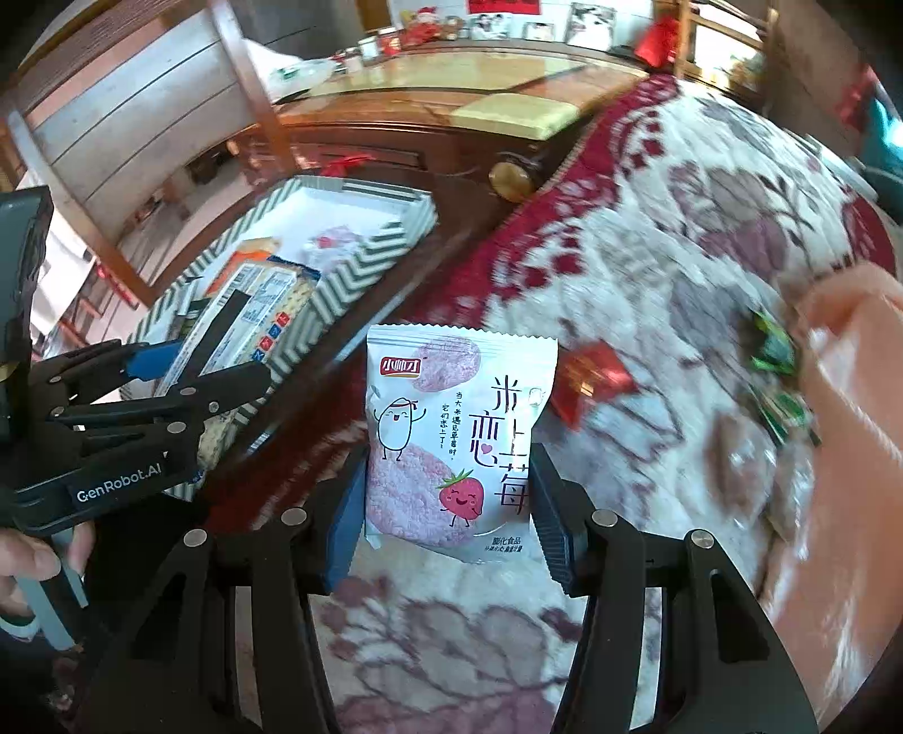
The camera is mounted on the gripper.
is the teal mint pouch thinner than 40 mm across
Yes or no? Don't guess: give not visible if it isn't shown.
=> not visible
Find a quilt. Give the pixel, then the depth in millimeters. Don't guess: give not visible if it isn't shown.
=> (649, 271), 259 mm
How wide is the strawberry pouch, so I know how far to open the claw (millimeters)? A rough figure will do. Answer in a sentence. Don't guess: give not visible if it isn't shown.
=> That'd be about 52 mm.
